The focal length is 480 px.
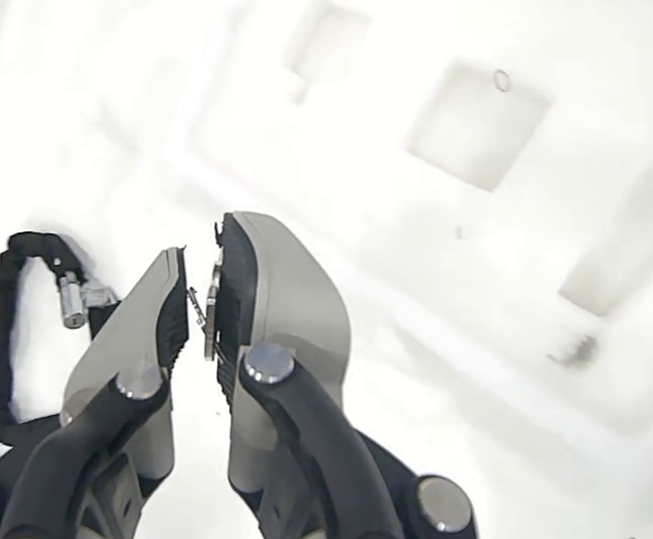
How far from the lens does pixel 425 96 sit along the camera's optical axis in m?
0.254

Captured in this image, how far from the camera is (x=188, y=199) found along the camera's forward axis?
0.346 metres

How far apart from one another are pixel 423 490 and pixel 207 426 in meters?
0.306

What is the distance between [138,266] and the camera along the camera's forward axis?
1.201 feet

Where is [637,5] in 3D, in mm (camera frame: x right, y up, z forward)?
(131, 111, 218)

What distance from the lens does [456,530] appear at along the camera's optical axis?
7.3cm

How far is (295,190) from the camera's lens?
277mm

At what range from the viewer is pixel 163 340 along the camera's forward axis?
10.1 cm

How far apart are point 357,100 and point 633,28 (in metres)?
0.123

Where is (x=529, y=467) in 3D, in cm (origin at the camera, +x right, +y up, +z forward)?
(10.6, -10.6, 28.1)

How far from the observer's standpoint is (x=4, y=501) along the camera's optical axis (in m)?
0.064

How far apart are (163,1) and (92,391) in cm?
35.6

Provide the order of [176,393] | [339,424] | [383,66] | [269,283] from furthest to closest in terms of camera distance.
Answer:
1. [176,393]
2. [383,66]
3. [269,283]
4. [339,424]

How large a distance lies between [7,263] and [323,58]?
1.086 feet

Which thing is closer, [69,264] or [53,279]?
[69,264]

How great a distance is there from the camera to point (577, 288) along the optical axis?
0.238m

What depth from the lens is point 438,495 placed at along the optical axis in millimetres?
78

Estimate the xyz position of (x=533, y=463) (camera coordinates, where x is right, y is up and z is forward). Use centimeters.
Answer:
(10.7, -10.3, 28.0)

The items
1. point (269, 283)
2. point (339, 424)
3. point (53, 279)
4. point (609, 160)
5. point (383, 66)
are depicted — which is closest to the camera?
point (339, 424)

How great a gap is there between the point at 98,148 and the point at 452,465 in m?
0.348

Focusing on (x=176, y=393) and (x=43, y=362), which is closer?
(x=176, y=393)

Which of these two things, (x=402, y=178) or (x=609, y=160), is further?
(x=402, y=178)

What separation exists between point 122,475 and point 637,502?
27.7 centimetres
